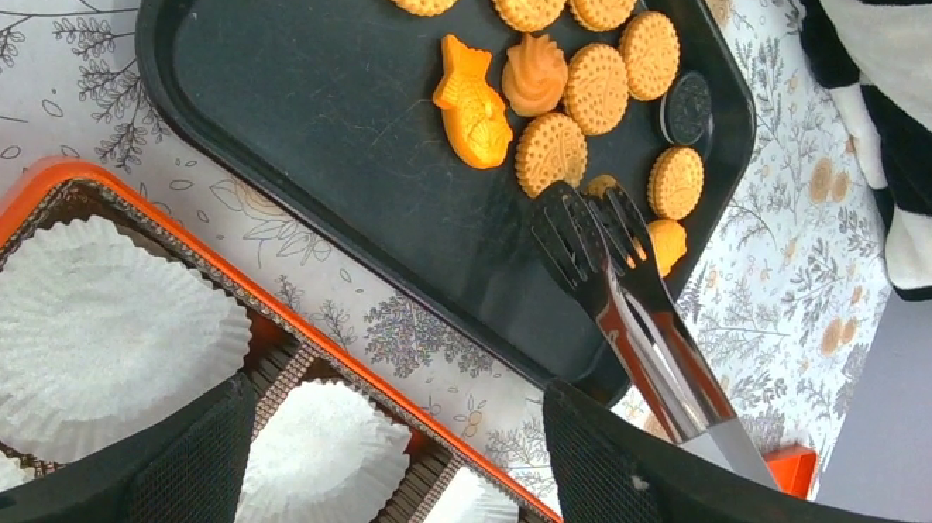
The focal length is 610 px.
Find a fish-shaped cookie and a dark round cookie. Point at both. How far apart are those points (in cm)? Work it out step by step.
Fish-shaped cookie: pixel (478, 130), depth ~ 28.8 cm
Dark round cookie: pixel (685, 106), depth ~ 37.9 cm
Offset in the image plane ~ 14.7 cm
Depth offset = 37.9 - 28.8 = 9.1 cm
Total distance = sqrt(offset in the image plane**2 + depth offset**2) = sqrt(14.7**2 + 9.1**2) = 17.3 cm
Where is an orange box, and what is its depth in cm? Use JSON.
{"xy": [51, 175], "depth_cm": 16.9}
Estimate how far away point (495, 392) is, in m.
0.366
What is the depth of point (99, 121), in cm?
21.9
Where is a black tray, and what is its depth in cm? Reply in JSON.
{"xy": [292, 69], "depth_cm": 25.3}
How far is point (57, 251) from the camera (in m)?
0.214
